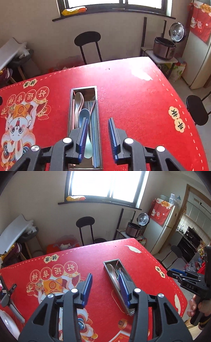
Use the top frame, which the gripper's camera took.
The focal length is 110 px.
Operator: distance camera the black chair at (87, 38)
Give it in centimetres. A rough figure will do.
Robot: 90cm.
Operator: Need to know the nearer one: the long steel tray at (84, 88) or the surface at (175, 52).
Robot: The long steel tray at (84, 88).
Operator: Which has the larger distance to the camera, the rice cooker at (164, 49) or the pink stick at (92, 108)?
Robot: The rice cooker.
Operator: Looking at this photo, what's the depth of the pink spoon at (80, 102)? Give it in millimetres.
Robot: 374mm.
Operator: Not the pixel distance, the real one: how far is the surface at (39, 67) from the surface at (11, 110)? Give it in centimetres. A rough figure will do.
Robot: 101cm.
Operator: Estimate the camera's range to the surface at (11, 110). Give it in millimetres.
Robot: 369mm.
